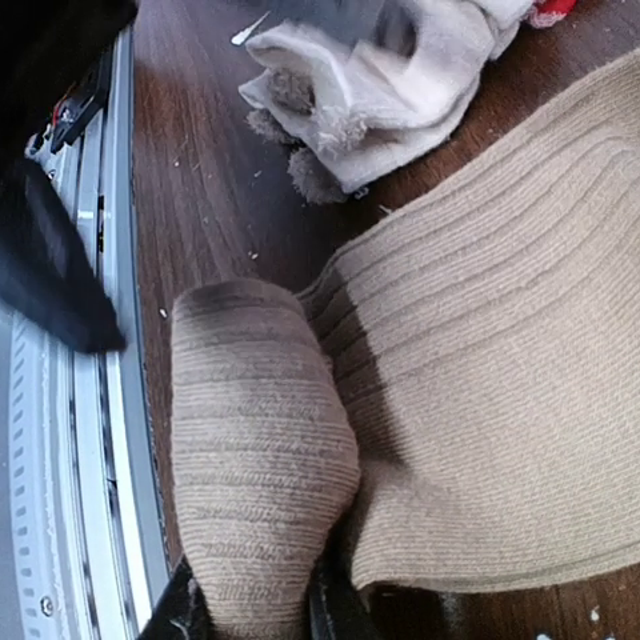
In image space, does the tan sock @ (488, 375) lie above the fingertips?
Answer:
Yes.
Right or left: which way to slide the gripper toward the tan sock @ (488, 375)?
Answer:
Right.
